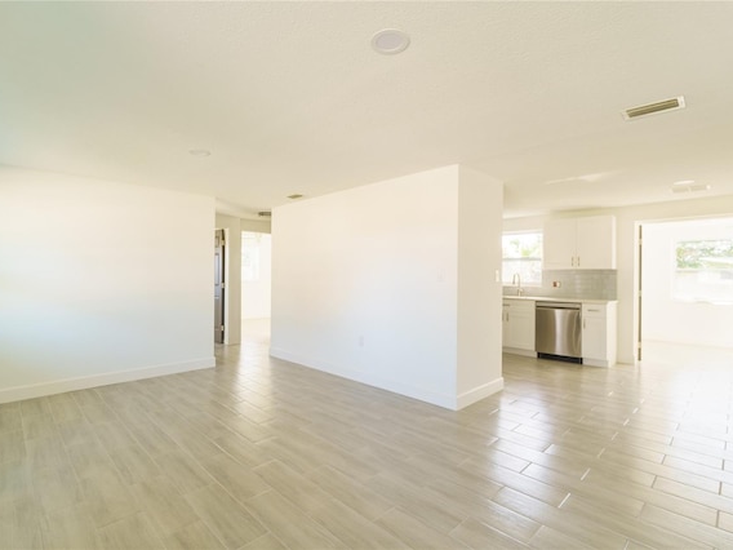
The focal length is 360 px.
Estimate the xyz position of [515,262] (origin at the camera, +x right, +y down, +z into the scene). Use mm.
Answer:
(2904, -241, 7199)

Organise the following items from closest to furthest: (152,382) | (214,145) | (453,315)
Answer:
(214,145), (453,315), (152,382)

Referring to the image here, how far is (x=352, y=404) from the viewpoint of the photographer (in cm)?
373

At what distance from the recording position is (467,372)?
3804mm

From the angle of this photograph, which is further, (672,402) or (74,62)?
(672,402)

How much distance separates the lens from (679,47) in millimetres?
1774

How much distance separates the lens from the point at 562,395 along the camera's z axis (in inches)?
163

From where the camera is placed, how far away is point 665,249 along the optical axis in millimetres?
7896

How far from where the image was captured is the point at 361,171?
3.88 metres

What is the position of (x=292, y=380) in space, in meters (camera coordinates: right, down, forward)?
(-0.94, 1.33, 4.53)

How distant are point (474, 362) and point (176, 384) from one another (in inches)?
138

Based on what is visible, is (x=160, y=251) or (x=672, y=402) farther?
(x=160, y=251)

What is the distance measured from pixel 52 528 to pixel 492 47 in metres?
3.29

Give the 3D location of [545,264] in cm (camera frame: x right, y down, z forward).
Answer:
(307, -19, 636)

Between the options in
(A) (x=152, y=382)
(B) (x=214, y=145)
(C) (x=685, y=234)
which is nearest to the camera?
(B) (x=214, y=145)

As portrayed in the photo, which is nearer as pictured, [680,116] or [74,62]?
[74,62]

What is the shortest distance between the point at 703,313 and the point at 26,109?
10.3 meters

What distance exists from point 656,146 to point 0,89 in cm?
477

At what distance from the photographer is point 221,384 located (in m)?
4.35

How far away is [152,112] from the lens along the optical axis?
244 centimetres

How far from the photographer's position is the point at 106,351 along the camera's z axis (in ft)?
14.0

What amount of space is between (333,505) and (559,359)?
16.7 feet

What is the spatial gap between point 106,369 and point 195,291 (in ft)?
4.61
